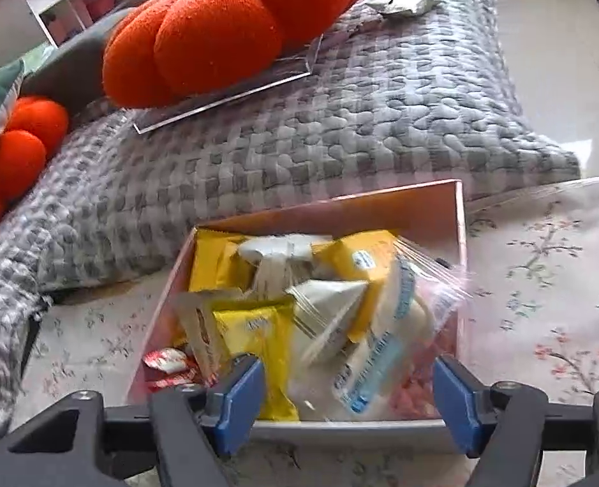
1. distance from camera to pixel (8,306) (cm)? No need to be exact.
around 49 centimeters
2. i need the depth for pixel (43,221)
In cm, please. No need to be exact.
around 59 centimeters
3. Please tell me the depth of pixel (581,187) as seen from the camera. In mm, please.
around 341 millimeters
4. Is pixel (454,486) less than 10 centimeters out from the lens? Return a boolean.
false
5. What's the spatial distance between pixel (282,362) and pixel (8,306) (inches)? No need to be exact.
around 15 inches
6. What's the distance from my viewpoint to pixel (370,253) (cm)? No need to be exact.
around 33 centimeters
